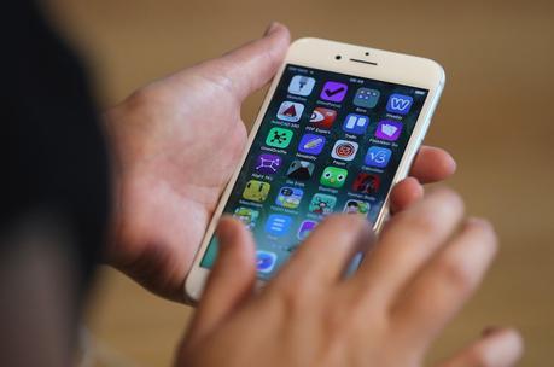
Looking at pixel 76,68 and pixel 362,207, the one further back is pixel 362,207.
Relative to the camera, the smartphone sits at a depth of 64.9 cm.
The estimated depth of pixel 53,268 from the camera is 39.0 cm.
